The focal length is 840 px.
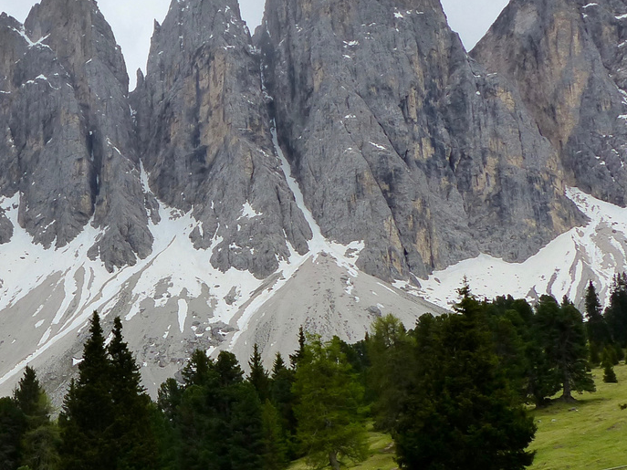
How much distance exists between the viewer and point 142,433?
5338 centimetres

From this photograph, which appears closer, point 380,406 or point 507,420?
point 507,420

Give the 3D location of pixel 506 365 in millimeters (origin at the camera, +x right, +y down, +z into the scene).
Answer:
(15318, 10752, 73695)

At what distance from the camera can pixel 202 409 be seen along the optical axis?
75769 millimetres

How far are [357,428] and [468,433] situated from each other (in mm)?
18902

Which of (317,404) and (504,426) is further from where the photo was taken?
(317,404)

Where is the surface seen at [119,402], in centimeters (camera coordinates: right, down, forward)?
(-1264, 1091, 5338)

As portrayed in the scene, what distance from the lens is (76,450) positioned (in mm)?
50989

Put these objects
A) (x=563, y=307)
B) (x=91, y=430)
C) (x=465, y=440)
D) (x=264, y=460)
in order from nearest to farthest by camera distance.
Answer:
(x=465, y=440) < (x=91, y=430) < (x=264, y=460) < (x=563, y=307)

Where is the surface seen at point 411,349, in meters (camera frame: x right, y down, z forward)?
(7.95, 9.87, 75.60)

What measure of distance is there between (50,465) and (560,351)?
45.0 metres

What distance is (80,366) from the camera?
53.8 meters

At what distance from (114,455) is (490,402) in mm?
22736

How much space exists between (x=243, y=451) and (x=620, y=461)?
2881 centimetres

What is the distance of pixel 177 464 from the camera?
244 ft

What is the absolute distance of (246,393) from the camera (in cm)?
6885

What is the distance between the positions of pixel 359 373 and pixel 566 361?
676 inches

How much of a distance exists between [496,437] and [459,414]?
1946 millimetres

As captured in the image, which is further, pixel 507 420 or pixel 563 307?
pixel 563 307

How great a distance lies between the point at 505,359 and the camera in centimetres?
7705

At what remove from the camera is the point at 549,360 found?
252 feet

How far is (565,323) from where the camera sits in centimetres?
7631

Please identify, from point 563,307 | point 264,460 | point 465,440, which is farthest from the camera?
point 563,307
